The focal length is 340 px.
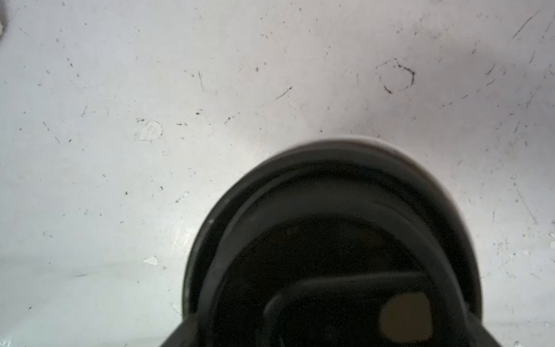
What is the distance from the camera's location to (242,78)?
0.221 m

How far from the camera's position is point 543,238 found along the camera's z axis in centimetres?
19.6

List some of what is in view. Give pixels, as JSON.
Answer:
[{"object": "takeout coffee", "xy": [334, 288]}]

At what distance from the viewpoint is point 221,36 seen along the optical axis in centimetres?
22.0

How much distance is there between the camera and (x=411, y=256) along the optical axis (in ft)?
0.279

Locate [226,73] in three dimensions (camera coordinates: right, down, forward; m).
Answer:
(-0.032, -0.061, 0.222)

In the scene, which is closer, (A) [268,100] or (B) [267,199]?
(B) [267,199]

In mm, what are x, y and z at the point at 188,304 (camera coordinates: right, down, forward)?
(-25, 35, 108)

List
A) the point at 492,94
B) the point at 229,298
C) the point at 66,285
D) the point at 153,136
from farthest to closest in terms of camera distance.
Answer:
the point at 66,285
the point at 153,136
the point at 492,94
the point at 229,298

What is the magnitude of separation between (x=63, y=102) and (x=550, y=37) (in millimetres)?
318

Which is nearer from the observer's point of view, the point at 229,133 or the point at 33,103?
the point at 229,133

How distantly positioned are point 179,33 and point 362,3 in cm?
12.1

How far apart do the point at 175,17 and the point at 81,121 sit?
90 mm

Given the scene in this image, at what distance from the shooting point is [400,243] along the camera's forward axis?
8.5 cm

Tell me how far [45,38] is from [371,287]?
262mm

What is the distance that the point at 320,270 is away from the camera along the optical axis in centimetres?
9.1

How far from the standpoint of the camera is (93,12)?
23.5 centimetres

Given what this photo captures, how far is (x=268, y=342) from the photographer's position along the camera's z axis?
9.3 cm
